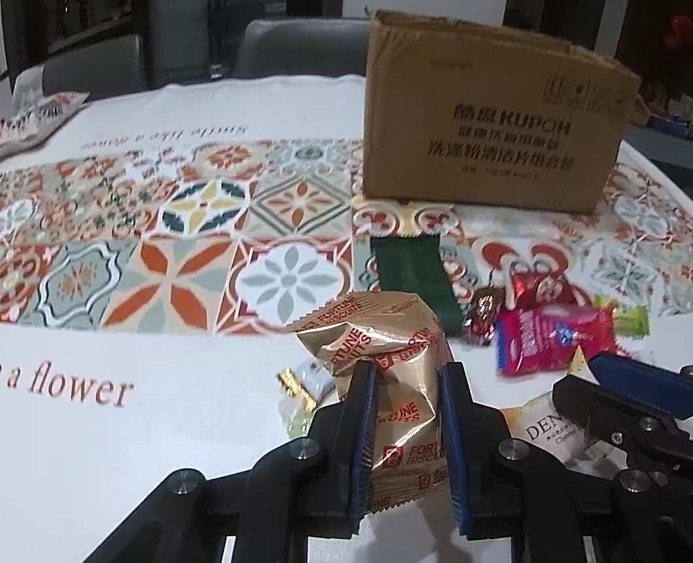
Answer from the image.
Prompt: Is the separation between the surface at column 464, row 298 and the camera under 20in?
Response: yes

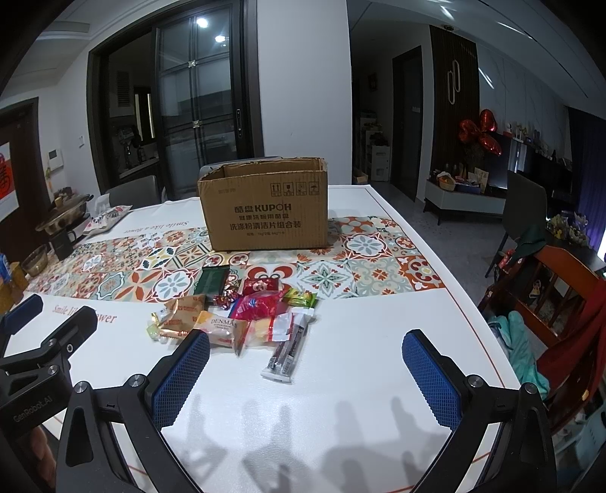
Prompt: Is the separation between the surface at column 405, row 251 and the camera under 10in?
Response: no

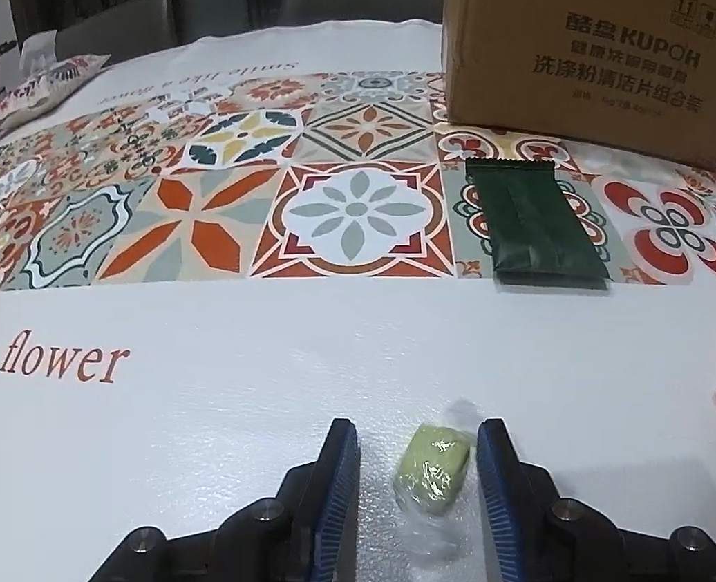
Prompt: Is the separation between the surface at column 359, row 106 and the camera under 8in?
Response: no

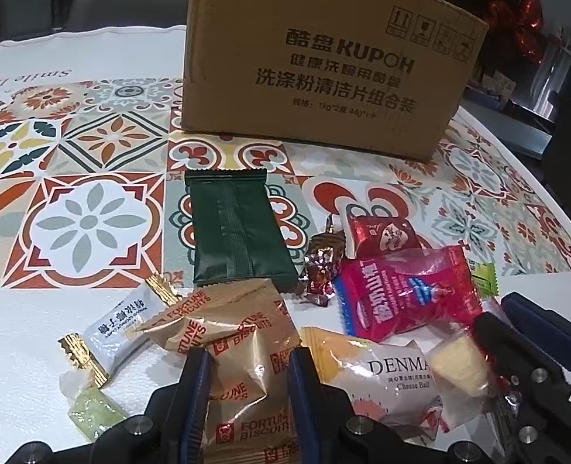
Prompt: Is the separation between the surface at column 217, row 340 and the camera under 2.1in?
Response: no

